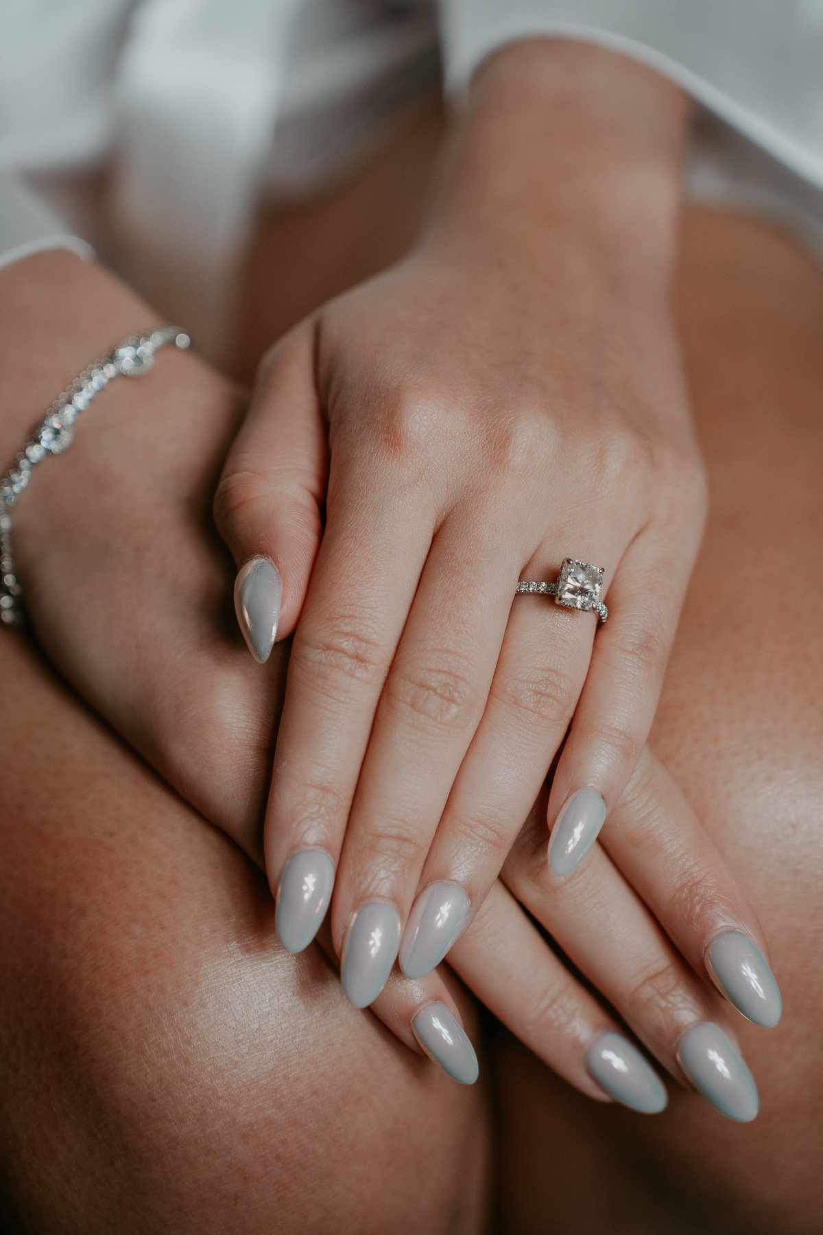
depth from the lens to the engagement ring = 23.5 cm
